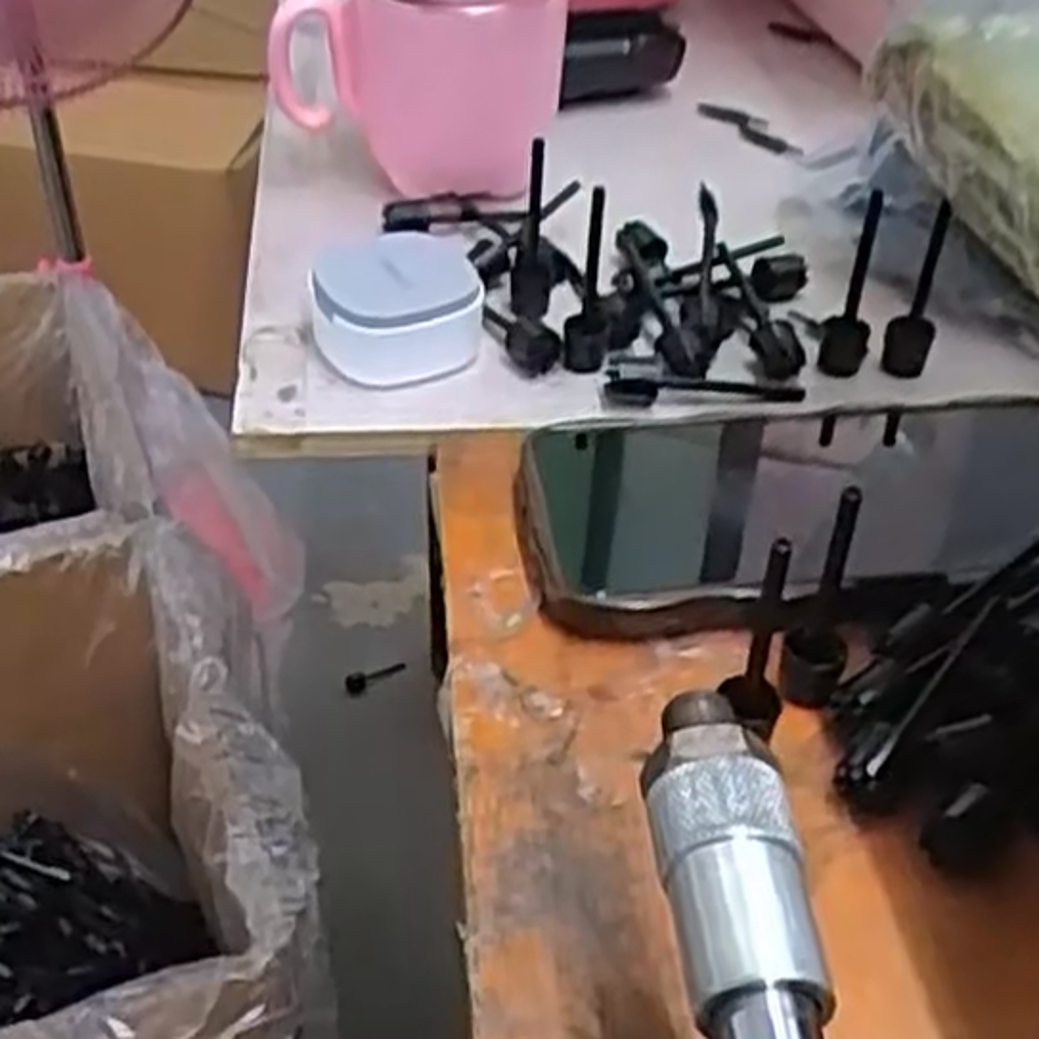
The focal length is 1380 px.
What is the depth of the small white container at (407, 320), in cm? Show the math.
Opposite edges: (309, 310), (483, 310)
Real size ≈ 5.9 cm
Size in the image = 483 - 309 = 174 px
Depth = focal length · real size / size in the image = 1380 · 5.9 / 174 = 46.8 cm
